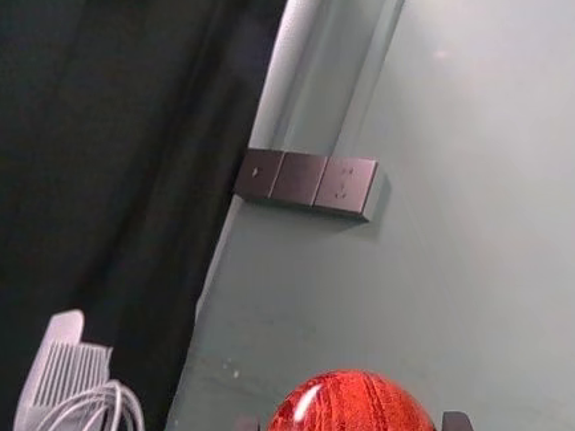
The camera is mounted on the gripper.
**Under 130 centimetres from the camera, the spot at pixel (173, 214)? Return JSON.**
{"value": true}

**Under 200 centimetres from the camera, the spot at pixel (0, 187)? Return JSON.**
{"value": true}

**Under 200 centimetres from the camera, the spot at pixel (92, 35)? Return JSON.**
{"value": true}

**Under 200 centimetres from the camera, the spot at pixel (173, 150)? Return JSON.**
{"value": true}

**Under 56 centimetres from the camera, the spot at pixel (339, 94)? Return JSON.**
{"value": false}

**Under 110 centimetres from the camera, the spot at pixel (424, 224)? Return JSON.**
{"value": true}

